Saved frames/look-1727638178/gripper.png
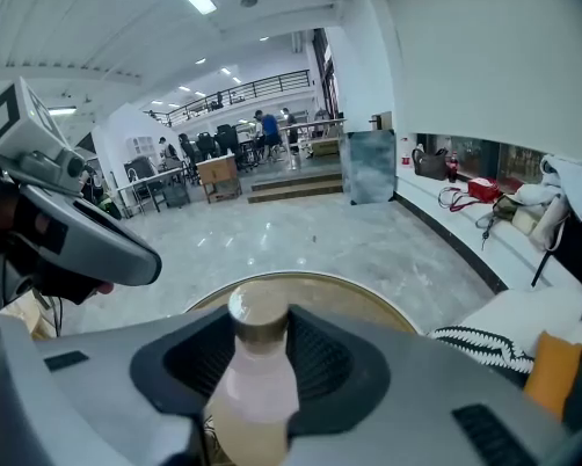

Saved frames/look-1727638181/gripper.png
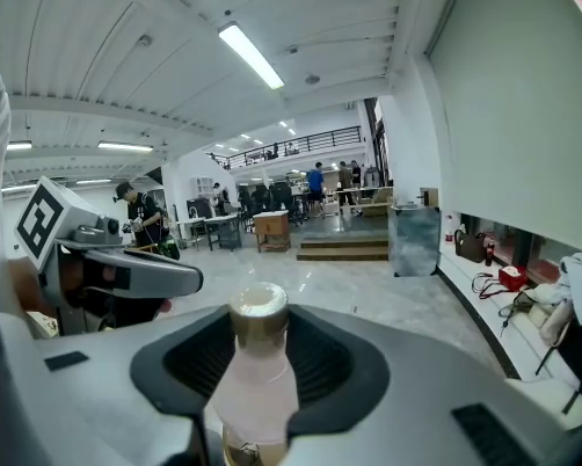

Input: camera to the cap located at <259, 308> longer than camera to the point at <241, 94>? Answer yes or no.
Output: no
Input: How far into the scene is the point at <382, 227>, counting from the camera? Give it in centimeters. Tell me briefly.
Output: Somewhere near 321 centimeters.
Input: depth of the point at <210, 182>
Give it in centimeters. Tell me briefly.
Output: 467 centimeters from the camera.
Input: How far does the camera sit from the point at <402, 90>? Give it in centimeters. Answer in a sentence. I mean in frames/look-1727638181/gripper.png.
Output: The camera is 192 centimeters from the point at <402, 90>.
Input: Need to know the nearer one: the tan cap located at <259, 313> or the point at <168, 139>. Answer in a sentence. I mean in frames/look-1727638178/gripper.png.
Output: It looks like the tan cap located at <259, 313> is nearer.
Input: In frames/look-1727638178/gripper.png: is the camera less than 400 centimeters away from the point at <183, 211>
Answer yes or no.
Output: yes
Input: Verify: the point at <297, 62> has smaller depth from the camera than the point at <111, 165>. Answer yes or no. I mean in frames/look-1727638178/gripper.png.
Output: no
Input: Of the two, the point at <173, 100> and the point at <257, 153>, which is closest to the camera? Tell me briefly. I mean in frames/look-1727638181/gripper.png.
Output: The point at <173, 100>.
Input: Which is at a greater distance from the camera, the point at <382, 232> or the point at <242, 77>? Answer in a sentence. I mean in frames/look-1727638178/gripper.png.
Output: The more distant is the point at <242, 77>.
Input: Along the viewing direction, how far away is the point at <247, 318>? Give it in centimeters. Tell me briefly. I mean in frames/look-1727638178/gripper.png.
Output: About 9 centimeters from the camera.
